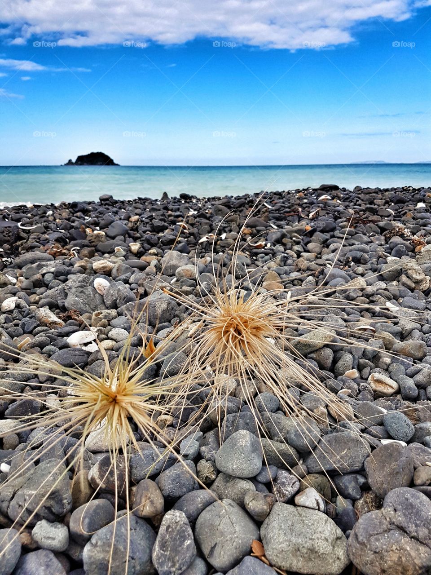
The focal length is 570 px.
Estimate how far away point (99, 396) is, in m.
0.570
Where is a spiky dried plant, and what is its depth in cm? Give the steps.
Pixel: (275, 346)
Edges: (197, 279), (365, 440)
Span in pixels = sqrt((365 - 197)^2 + (440 - 279)^2) = 233 px
Actual span: about 30.0 cm
Depth = focal length * actual span / span in pixels = 570 * 30.0 / 233 = 73.4 cm
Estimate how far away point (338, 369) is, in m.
0.826
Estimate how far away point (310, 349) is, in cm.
83.8
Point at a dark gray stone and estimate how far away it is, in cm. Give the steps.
Pixel: (338, 453)
Edges: (304, 462), (368, 446)
Span in pixels = sqrt((368 - 304)^2 + (462 - 446)^2) = 66 px
Actual span: about 7.3 cm
Depth = focal length * actual span / span in pixels = 570 * 7.3 / 66 = 63.0 cm
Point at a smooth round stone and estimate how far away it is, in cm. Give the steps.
Pixel: (225, 534)
Edges: (224, 499), (225, 571)
Span in pixels = sqrt((225 - 224)^2 + (571 - 499)^2) = 72 px
Actual span: about 7.1 cm
Depth = focal length * actual span / span in pixels = 570 * 7.1 / 72 = 56.2 cm
